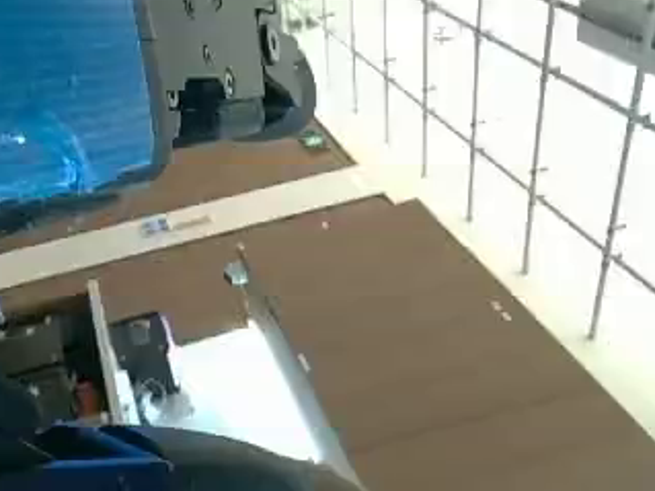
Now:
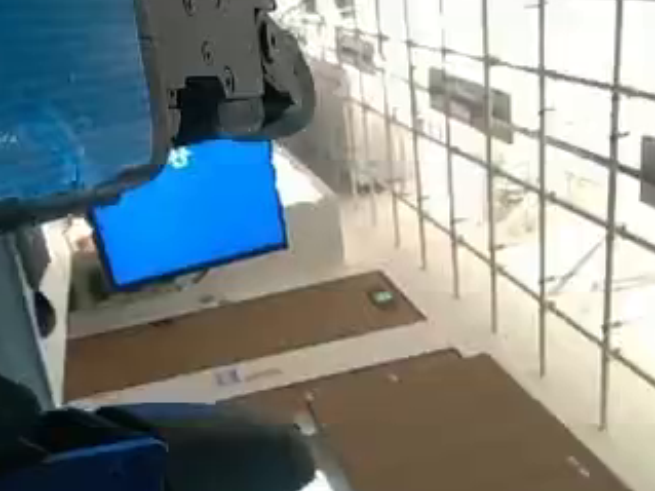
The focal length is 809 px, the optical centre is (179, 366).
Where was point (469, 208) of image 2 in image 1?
[402, 46]
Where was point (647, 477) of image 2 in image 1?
[564, 319]
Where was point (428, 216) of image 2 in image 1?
[360, 55]
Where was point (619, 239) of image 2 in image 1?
[552, 80]
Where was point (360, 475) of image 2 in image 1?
[290, 321]
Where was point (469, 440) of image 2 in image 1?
[397, 287]
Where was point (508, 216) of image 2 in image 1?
[442, 55]
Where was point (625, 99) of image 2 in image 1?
out of view
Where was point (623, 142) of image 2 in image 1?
out of view
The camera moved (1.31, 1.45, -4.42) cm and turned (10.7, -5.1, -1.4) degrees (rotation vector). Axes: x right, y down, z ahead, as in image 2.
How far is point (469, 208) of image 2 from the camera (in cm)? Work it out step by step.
Match in image 1: (402, 46)
Lens distortion: small
With the camera's turn undone = (402, 46) rotated by (-10.7, 5.1, 1.4) degrees = (473, 210)
Shift in x = 473 - 469 = 4 px, too small to triangulate
Depth ≈ 453.6 cm
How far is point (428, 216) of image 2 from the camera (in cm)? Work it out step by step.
Match in image 1: (360, 55)
Lens distortion: small
With the camera's turn undone = (360, 55) rotated by (-10.7, 5.1, 1.4) degrees = (432, 219)
Shift in x = 432 - 428 = 4 px, too small to triangulate
Depth ≈ 487.5 cm
